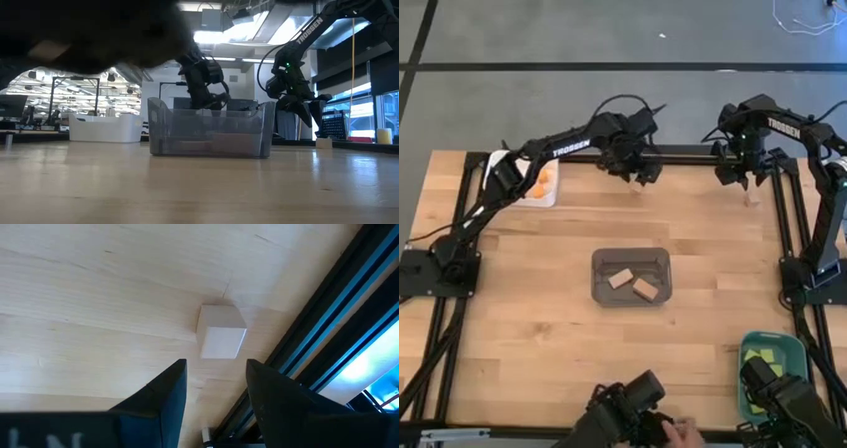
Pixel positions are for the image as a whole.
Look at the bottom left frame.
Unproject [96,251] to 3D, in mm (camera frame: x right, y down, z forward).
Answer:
(-61, -51, 119)

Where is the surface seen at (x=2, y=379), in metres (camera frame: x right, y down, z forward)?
(-0.170, 0.038, 0.173)

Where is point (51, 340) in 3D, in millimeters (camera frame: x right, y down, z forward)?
(-114, 3, 154)

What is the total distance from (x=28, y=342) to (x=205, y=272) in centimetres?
14.4

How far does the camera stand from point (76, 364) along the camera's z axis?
0.567ft

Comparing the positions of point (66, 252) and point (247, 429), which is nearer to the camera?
point (66, 252)

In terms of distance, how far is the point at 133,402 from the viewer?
6.2 cm

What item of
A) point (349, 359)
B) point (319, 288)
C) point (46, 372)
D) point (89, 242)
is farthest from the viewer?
point (349, 359)

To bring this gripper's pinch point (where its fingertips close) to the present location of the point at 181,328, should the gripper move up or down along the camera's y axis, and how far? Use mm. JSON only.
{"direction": "up", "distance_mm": 25}

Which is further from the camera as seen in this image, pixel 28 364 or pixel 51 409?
pixel 51 409

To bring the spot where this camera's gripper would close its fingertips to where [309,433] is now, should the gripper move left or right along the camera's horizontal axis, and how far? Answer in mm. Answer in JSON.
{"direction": "right", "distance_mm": 21}

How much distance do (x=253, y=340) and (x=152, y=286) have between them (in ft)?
0.330

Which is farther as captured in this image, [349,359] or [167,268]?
[349,359]

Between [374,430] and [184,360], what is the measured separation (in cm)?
8.0

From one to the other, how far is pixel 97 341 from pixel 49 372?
0.059 m

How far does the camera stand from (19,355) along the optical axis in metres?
0.159

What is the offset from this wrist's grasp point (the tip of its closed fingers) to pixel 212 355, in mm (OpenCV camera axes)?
(0, -4, 42)

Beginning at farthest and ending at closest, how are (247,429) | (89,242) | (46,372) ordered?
(247,429), (46,372), (89,242)

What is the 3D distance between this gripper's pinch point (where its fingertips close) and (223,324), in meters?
0.040

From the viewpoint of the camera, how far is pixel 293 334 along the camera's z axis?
17.8cm

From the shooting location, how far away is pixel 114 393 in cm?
20.4

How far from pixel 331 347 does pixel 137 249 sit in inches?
7.95

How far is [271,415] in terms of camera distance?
0.255ft

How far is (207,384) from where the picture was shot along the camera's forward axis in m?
0.214

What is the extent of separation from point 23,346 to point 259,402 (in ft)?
0.581

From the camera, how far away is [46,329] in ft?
0.482

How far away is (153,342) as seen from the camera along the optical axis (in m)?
0.169
